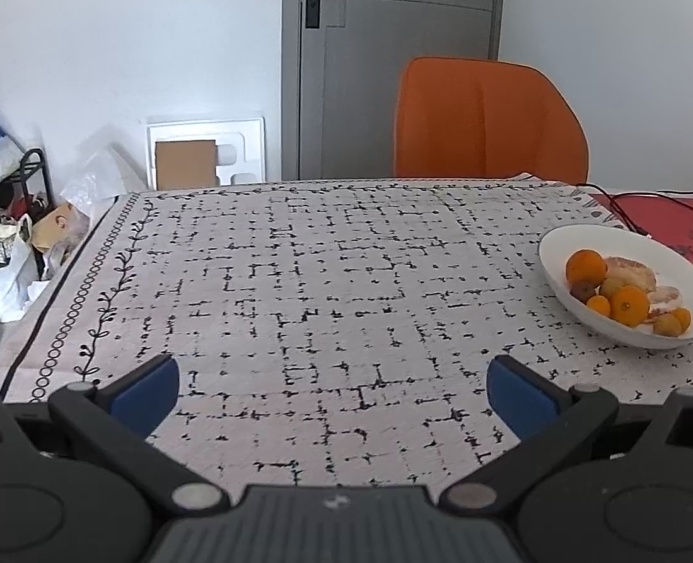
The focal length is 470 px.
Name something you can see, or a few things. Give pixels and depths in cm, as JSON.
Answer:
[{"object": "orange chair", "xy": [492, 120], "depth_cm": 92.1}, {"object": "patterned tablecloth", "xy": [328, 281], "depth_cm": 42.0}]

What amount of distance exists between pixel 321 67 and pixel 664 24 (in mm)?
1212

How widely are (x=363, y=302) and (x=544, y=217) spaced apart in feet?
1.02

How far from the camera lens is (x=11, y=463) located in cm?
5.7

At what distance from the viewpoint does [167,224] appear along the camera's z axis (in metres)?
0.51

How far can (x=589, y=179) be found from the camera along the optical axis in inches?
50.94

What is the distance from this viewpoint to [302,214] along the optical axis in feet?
1.79

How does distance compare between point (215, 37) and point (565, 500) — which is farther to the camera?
point (215, 37)

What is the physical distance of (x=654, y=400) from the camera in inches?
11.95

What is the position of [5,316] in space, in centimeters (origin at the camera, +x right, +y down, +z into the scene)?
(-125.0, 15.4, 139.7)

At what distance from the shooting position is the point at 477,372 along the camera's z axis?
33.7 cm

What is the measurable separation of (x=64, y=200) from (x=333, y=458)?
1857mm

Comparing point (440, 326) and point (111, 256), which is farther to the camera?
point (111, 256)

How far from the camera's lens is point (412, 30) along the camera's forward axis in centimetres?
161.5

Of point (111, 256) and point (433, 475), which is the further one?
point (111, 256)

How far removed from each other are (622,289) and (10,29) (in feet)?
6.73

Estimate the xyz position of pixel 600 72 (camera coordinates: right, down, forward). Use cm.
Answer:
(76.4, -60.6, 114.9)

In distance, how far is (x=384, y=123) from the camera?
179.2 centimetres
